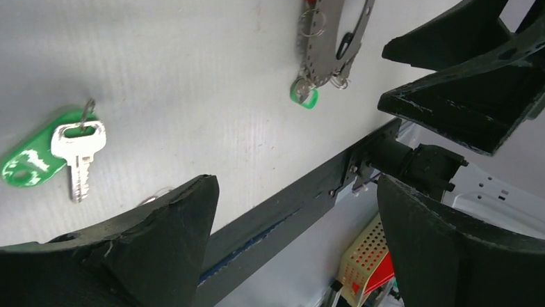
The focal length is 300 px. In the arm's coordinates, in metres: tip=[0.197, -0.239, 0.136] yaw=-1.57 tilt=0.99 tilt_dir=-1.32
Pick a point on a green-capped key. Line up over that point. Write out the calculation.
Green-capped key: at (31, 166)
Going straight down, the gripper lands at: (165, 115)
Error right in the image: about -0.072 m
Error up in the image: about 0.010 m, after correcting for the viewing angle (in raw pixels, the point is below the landing spot)
Image right, in the arm's axes = (cos(yaw), sin(yaw)) = (cos(-1.57), sin(-1.57)) = (0.001, -1.000)
Image up, in the arm's axes = (-sin(yaw), cos(yaw)) = (1.000, 0.001)
Move = error right * image right + error up * image up = -0.072 * (0.001, -1.000) + 0.010 * (1.000, 0.001) = (0.010, 0.072) m
Goal = tip + move = (0.197, -0.239) + (0.010, 0.072) = (0.207, -0.167) m
Length of the move = sqrt(0.010^2 + 0.072^2) = 0.073 m
Lined up to begin with (within 0.02 m)? 0.073 >= 0.02, so no
